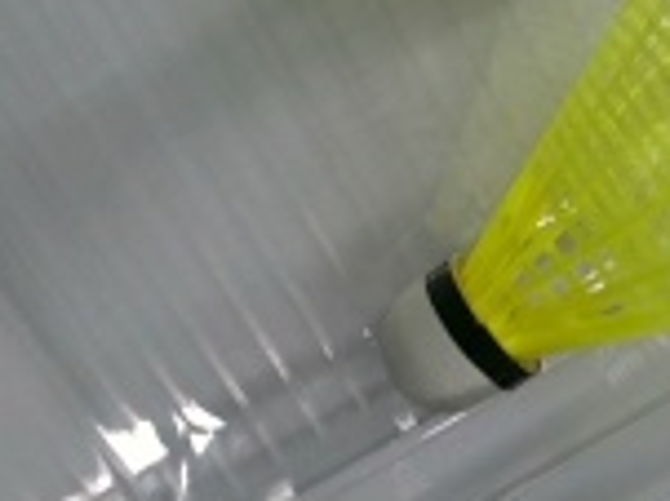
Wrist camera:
Query: is pixel <543, 410> further away than 40 centimeters from cam
[A] No
[B] Yes
Result: A
Query: Work out whether pixel <499, 498> or pixel <512, 215> is the more distant one.
[A] pixel <499, 498>
[B] pixel <512, 215>
Result: A
Query: Tell me how far into the scene pixel <525, 401> sits, measured from the camera.
[A] 20.6 centimeters
[B] 13.1 centimeters
Result: A
